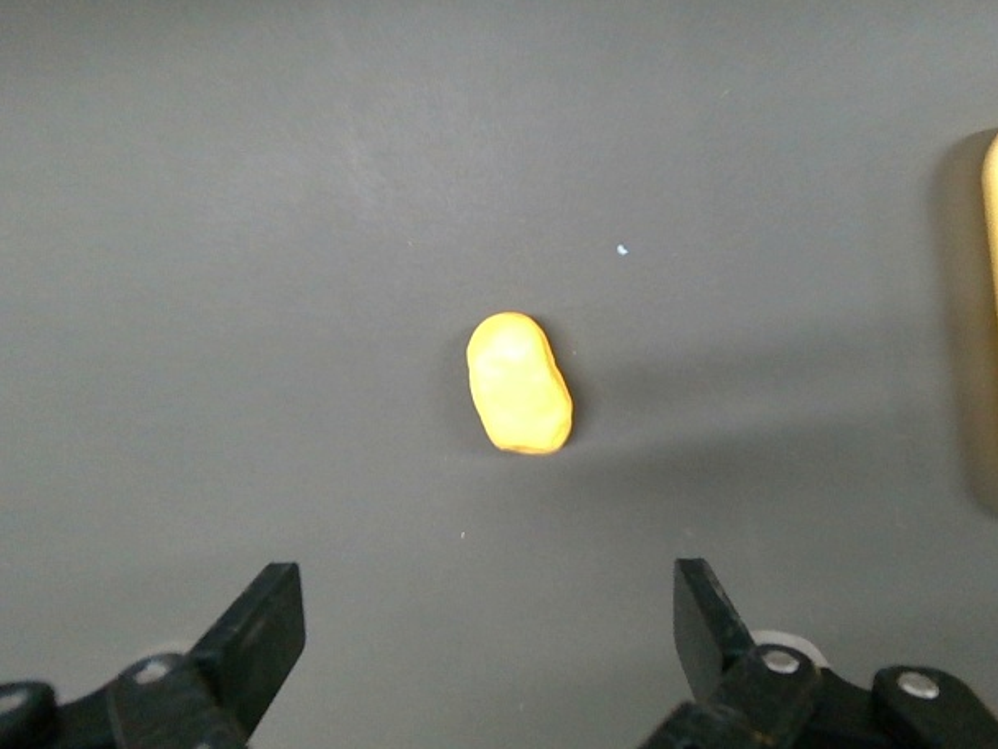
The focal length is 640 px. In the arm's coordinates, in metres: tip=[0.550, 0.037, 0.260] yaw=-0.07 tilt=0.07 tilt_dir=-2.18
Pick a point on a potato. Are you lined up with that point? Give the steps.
Potato: at (521, 385)
Spot straight below the gripper: (527, 408)
Gap right in the picture ≈ -0.003 m
Gap up in the picture ≈ 0.015 m
Picture right, in the arm's axes = (cos(yaw), sin(yaw)) = (cos(-0.07), sin(-0.07)) = (0.998, -0.070)
Picture up, in the arm's axes = (-sin(yaw), cos(yaw)) = (0.070, 0.998)
Move = gap right × picture right + gap up × picture up = -0.003 × (0.998, -0.070) + 0.015 × (0.070, 0.998) = (-0.002, 0.015) m
Target = tip + move = (0.550, 0.037) + (-0.002, 0.015) = (0.548, 0.052) m
Distance to move = √((-0.002)² + 0.015²) = 0.015 m
Lined up (within 0.02 m)? 0.015 < 0.02, so yes
